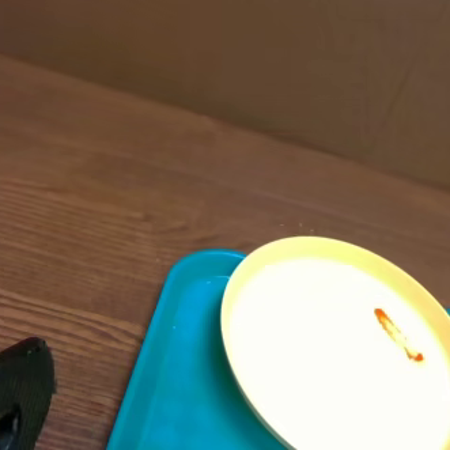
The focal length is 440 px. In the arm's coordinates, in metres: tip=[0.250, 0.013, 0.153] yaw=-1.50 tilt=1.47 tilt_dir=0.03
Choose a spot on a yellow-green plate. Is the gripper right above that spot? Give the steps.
Yellow-green plate: at (347, 356)
Spot straight below the gripper: below the picture
Gap right in the picture ≈ 0.108 m
Gap up in the picture ≈ 0.143 m
Picture right, in the arm's axes = (cos(yaw), sin(yaw)) = (cos(-1.50), sin(-1.50)) = (0.071, -0.997)
Picture up, in the arm's axes = (-sin(yaw), cos(yaw)) = (0.997, 0.071)
Move = gap right × picture right + gap up × picture up = 0.108 × (0.071, -0.997) + 0.143 × (0.997, 0.071) = (0.150, -0.098) m
Goal = tip + move = (0.250, 0.013) + (0.150, -0.098) = (0.400, -0.085) m
Distance to move = √(0.150² + (-0.098)²) = 0.179 m
Lined up (within 0.02 m)? 0.179 ≥ 0.02, so no
